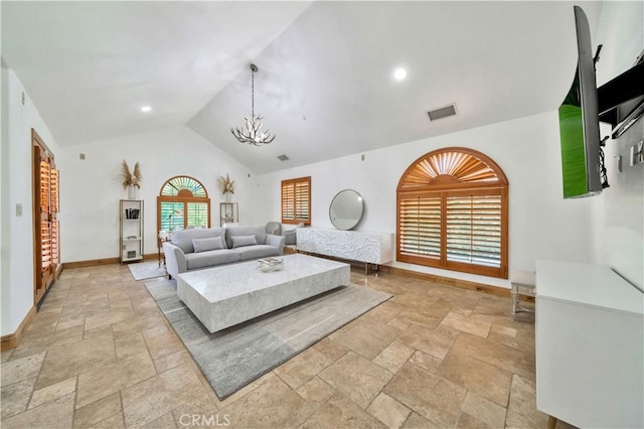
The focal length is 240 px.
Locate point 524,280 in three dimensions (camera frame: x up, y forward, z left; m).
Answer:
(-0.70, 2.53, -2.16)

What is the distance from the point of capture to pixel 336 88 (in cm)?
363

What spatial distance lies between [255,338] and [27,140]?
331 centimetres

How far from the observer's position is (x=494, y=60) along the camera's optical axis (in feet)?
8.64

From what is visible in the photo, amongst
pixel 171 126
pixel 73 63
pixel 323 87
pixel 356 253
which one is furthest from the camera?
pixel 171 126

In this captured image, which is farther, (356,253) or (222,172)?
(222,172)

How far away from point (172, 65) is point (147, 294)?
3097 mm

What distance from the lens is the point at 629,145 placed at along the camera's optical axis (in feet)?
5.23

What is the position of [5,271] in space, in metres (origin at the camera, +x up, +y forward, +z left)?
(-0.50, 2.09, 2.78)

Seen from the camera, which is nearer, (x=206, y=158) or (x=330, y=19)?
(x=330, y=19)

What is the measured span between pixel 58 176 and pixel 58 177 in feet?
0.09

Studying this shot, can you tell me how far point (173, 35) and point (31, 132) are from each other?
2.04m

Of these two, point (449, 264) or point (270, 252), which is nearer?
point (449, 264)

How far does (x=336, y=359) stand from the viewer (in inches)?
76.0

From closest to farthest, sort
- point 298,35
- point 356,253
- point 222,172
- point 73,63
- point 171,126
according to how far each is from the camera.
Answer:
point 73,63 < point 298,35 < point 356,253 < point 171,126 < point 222,172

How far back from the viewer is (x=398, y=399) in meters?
1.54

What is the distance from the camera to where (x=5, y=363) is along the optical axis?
72.9 inches

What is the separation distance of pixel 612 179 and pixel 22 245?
5485 millimetres

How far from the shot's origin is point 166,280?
4004 millimetres

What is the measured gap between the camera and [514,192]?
10.7 ft

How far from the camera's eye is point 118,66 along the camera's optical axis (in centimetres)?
267

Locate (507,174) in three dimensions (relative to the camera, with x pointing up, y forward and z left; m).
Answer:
(0.55, 3.31, -2.59)

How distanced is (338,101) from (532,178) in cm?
296
